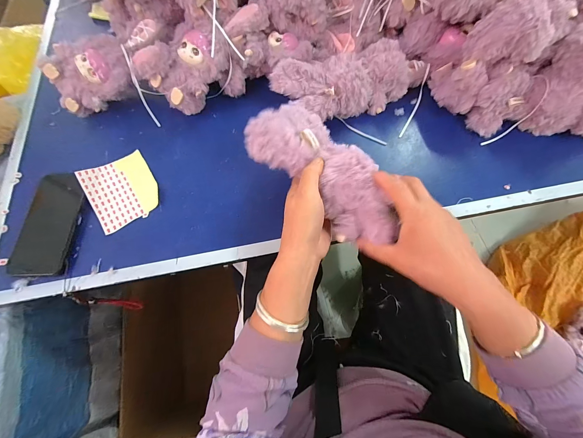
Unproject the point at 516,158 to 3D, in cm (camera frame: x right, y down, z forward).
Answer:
(35.5, -9.5, 40.5)

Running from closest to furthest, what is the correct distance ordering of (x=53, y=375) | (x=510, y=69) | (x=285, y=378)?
(x=285, y=378) → (x=510, y=69) → (x=53, y=375)

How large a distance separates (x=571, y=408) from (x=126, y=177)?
61.9 centimetres

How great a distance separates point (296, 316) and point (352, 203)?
14.6 centimetres

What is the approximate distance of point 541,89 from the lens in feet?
1.250

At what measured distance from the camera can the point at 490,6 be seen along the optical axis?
35.8cm

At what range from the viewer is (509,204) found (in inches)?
14.89

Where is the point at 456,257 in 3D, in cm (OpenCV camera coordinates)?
(16.0, 3.8, 24.8)

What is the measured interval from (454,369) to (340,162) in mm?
384

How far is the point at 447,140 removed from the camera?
424mm

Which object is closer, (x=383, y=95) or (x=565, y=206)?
(x=383, y=95)

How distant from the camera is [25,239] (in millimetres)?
367

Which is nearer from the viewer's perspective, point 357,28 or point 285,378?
point 285,378

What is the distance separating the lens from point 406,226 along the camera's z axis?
271 mm

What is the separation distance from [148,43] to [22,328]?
49.3cm

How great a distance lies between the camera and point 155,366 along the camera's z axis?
2.323 ft

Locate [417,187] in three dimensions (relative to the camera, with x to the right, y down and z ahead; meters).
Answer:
(0.143, -0.036, 0.291)

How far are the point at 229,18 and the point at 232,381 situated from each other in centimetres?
53.4

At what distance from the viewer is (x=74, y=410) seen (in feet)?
1.415

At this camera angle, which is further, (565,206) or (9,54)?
(565,206)

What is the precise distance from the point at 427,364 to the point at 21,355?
622mm

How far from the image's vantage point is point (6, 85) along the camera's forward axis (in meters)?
0.647

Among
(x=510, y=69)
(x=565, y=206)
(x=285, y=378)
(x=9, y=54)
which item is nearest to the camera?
(x=285, y=378)
